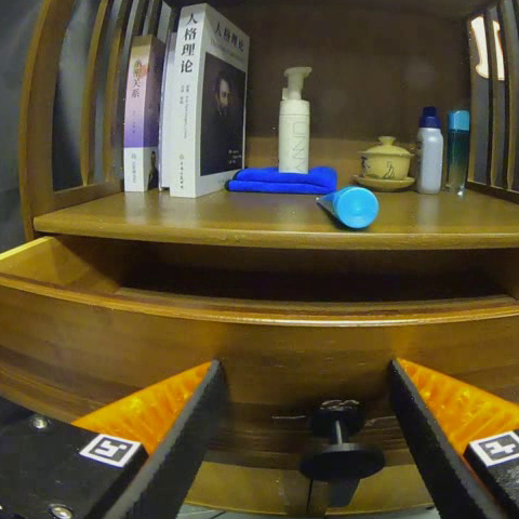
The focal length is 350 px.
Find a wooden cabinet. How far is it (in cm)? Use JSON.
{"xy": [47, 82], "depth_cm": 23.8}
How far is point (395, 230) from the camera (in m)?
0.261
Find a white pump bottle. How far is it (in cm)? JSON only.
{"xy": [294, 122], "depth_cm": 47.2}
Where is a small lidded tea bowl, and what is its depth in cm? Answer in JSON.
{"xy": [386, 162], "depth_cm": 46.9}
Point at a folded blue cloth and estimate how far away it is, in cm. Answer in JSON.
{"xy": [279, 181], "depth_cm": 44.5}
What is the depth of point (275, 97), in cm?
56.8
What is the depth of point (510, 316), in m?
0.134
